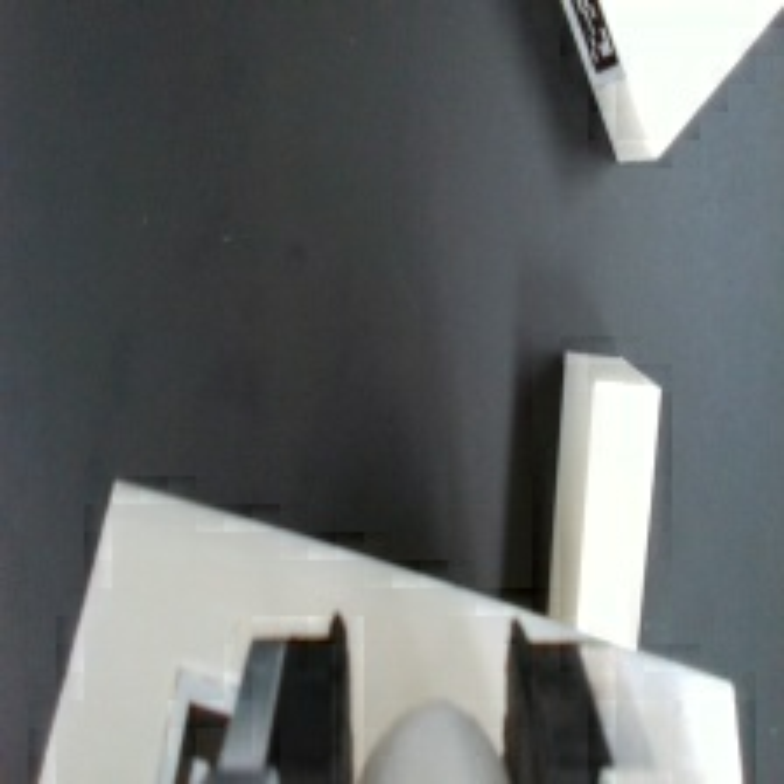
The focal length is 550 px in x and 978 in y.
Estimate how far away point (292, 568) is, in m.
0.149
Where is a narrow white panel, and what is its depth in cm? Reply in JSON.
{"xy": [614, 491], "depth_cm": 17.4}
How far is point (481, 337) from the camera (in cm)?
19.9
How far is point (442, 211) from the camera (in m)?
0.194
